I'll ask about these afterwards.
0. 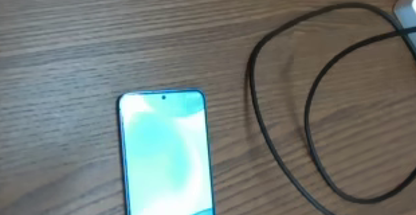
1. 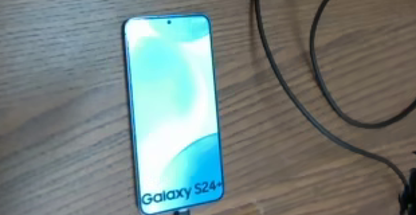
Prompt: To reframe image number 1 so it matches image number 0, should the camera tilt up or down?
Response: up

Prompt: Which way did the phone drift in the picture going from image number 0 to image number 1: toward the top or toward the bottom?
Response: toward the top

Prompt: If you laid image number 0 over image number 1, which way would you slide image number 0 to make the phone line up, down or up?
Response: up

